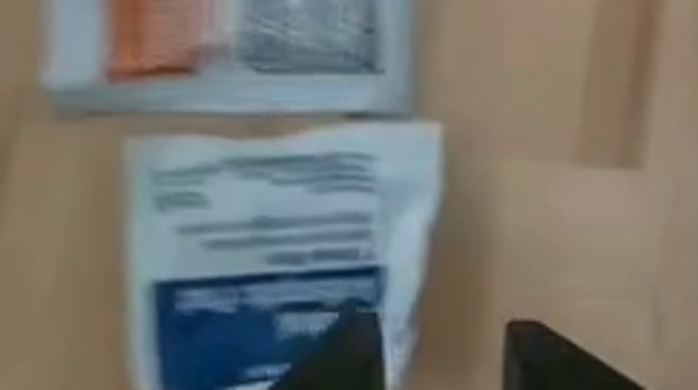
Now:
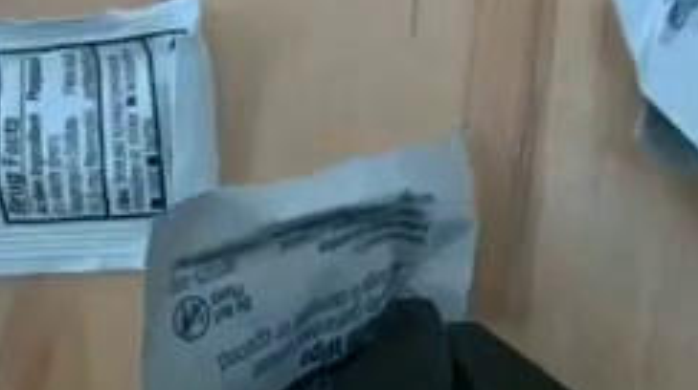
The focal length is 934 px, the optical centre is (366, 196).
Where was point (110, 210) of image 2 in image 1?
[335, 66]
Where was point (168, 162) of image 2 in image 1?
[380, 32]
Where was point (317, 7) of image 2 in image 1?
out of view
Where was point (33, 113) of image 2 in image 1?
out of view
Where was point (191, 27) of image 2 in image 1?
out of view
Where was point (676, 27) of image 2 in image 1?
out of view
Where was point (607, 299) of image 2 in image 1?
out of view
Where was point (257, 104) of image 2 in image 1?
out of view
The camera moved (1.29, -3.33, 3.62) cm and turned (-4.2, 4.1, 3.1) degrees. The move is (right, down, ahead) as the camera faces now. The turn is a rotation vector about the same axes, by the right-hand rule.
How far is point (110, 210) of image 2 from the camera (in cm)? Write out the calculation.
Match in image 1: (335, 66)
Lens distortion: small
Corrected for the turn = (335, 66) rotated by (4.2, -4.1, -3.1) degrees = (258, -2)
Shift in y = -2 - 210 = -212 px
Pixels from centre = -2 - 196 = -198 px
Depth = (focal length * move down - pixels from centre * move ahead) / shift = (934 * (-3.33) - (-198) * 3.62) / (-212) = (-3110.22 - (-716.76)) / (-212) = -2393.46 / (-212) = 11.3 cm
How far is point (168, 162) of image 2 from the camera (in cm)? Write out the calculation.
Match in image 1: (380, 32)
Lens distortion: small
Corrected for the turn = (380, 32) rotated by (4.2, -4.1, -3.1) degrees = (302, -39)
Shift in y = -39 - 162 = -201 px
Pixels from centre = -39 - 196 = -235 px
Depth = (focal length * move down - pixels from centre * move ahead) / shift = (934 * (-3.33) - (-235) * 3.62) / (-201) = (-3110.22 - (-850.7)) / (-201) = -2259.52 / (-201) = 11.2 cm
